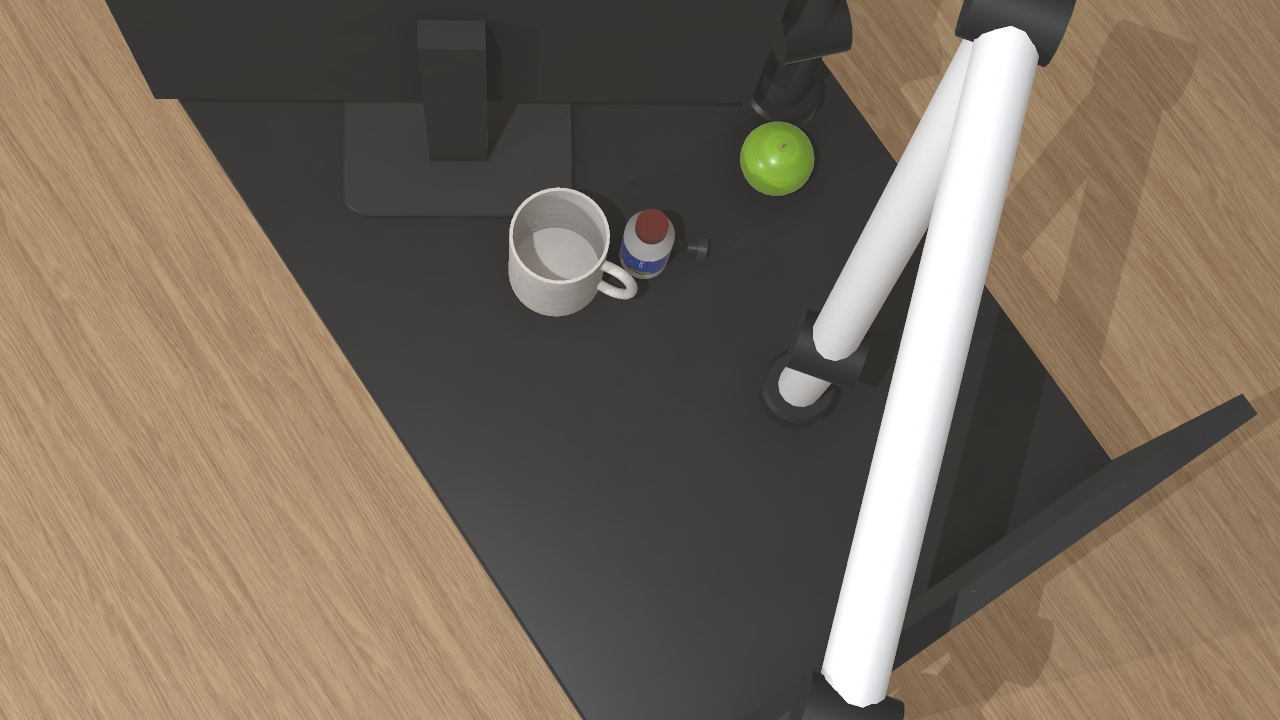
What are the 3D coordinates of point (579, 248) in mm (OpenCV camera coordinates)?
(-58, -107, 1686)

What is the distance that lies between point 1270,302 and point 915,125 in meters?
0.591

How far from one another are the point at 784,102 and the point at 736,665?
534mm

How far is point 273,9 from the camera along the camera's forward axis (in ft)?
4.626

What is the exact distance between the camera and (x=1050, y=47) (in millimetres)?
1077

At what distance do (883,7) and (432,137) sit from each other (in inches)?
49.37

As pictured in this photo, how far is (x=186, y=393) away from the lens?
247.7 cm

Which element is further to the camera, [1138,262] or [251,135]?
[1138,262]

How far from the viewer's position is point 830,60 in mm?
2669

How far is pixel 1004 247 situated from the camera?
2.622 m

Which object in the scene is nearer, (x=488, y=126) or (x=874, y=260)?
(x=874, y=260)

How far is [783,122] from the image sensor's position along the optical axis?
168.4 centimetres

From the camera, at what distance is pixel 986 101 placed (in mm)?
1073

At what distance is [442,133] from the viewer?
161.6cm

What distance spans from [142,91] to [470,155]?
3.537 feet

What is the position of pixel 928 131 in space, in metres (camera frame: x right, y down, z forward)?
(0.196, -0.155, 1.197)
